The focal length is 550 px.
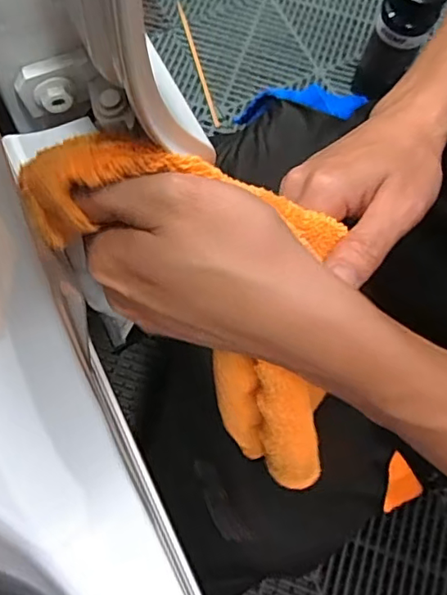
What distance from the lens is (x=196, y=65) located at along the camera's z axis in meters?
0.933

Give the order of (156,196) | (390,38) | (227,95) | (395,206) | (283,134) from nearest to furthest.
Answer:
(156,196) < (395,206) < (283,134) < (390,38) < (227,95)

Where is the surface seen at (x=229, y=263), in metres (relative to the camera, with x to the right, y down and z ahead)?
(0.002, -0.014, 0.219)

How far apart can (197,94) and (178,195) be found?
788 millimetres

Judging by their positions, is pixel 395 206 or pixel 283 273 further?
pixel 395 206

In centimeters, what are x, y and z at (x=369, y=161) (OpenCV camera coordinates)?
(8.1, -7.7, 30.6)

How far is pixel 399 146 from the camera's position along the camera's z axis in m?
0.317

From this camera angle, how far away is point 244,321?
22.9 centimetres

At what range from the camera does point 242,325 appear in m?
0.230

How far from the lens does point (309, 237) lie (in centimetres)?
29.3

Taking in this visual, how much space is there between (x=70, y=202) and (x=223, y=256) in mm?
65

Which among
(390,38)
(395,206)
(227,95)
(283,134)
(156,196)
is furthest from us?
(227,95)

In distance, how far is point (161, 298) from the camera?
0.774 ft

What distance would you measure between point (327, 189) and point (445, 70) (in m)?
0.130

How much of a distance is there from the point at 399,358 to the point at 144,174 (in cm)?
12.7

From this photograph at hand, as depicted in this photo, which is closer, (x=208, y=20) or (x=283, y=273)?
(x=283, y=273)

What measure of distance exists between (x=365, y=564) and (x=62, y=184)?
0.712 m

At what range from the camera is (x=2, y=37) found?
0.222m

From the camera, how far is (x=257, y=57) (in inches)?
38.04

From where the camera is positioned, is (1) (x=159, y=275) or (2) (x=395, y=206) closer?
(1) (x=159, y=275)

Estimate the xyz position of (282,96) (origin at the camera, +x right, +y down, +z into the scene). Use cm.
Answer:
(6.5, -22.3, 59.3)

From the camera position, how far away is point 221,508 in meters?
0.546

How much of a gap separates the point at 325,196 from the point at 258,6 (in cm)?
84.8
